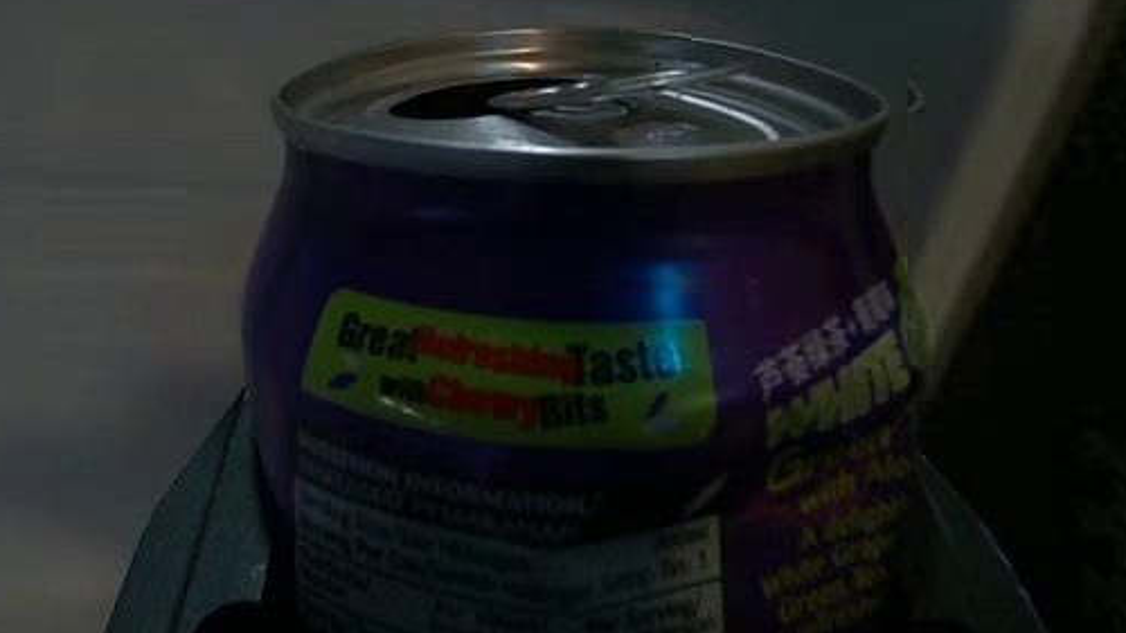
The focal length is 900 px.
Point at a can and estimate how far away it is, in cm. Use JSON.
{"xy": [582, 368], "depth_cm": 5.6}
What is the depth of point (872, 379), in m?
0.062
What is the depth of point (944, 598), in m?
0.064
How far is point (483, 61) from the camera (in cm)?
8.8
